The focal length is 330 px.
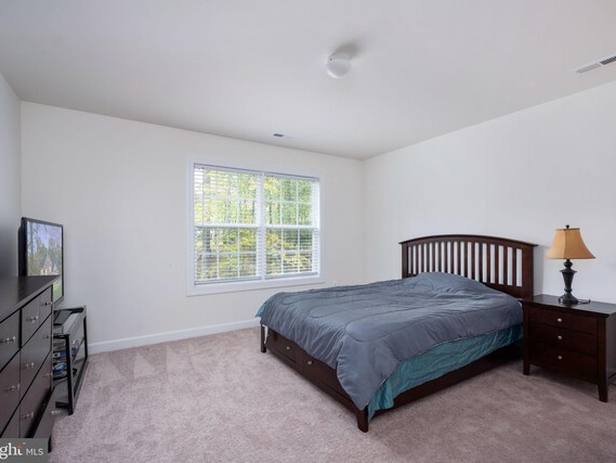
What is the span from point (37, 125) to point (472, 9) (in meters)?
3.83

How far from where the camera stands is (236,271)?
4451mm

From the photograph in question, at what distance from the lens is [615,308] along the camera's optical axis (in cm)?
248

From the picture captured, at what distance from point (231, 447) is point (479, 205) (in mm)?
3406

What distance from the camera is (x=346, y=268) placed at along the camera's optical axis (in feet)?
17.5

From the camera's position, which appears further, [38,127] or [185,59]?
[38,127]

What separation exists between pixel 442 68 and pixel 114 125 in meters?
3.31

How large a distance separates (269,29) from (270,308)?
2344 mm

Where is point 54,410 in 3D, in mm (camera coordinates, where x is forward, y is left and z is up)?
(1937, 1433, -1013)

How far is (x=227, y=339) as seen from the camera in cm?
392

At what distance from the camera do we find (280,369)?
304 cm

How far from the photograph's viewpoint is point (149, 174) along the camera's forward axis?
12.6 feet

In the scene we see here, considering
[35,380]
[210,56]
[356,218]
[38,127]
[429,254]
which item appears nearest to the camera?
[35,380]

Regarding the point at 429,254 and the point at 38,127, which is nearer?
the point at 38,127

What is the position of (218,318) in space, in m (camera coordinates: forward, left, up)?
(4.23, 1.12, -1.09)

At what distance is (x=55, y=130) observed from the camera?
3.38 meters

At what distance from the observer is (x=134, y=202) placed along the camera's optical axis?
3749 millimetres

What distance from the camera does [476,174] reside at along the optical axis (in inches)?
149

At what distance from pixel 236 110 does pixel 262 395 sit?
2.64m

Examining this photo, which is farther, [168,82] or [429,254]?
[429,254]

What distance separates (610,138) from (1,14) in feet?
14.5

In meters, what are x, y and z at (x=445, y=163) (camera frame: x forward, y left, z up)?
(4.15, -1.75, 0.86)

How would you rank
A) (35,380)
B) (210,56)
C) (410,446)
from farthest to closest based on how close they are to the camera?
(210,56), (410,446), (35,380)
